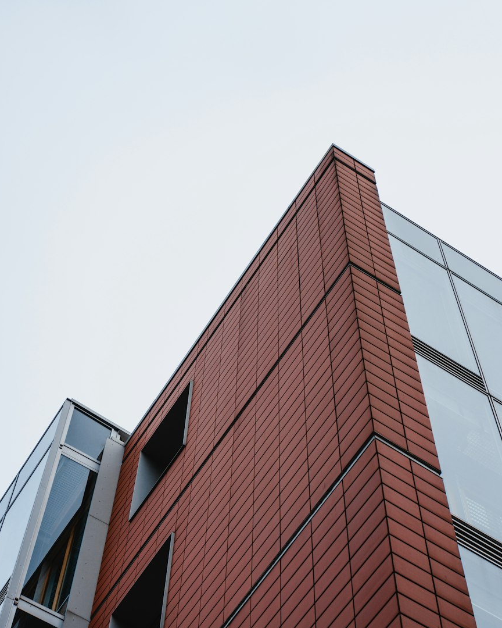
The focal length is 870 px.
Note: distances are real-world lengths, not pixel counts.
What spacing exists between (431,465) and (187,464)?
5.64 m

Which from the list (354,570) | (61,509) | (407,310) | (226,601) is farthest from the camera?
(61,509)

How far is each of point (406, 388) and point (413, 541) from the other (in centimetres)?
222

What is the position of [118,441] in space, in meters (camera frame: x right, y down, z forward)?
(-2.51, 2.42, 16.56)

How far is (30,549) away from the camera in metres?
13.2

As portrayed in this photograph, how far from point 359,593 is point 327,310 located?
420 centimetres

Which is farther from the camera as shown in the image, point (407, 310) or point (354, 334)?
point (407, 310)

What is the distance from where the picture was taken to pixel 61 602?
1317 centimetres

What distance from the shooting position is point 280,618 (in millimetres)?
7749

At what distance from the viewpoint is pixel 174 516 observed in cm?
1222

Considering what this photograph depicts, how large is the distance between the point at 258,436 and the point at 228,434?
4.11 ft

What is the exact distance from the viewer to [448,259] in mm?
13767

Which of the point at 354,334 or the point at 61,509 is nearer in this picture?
the point at 354,334

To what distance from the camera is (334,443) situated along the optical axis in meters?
8.43

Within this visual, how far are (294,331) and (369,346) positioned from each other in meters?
2.17

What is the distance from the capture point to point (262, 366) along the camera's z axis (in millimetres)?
11593

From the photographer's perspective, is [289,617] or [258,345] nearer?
[289,617]

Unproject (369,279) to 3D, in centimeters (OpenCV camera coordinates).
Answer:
(140, -40, 1029)

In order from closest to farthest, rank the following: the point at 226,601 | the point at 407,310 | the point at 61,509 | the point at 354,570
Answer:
the point at 354,570 < the point at 226,601 < the point at 407,310 < the point at 61,509

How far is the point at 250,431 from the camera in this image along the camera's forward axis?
10891 mm

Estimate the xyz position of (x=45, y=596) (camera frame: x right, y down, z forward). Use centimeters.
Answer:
(-310, 427, 1321)

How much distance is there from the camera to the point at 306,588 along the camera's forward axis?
24.8ft

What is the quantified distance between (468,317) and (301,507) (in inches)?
196
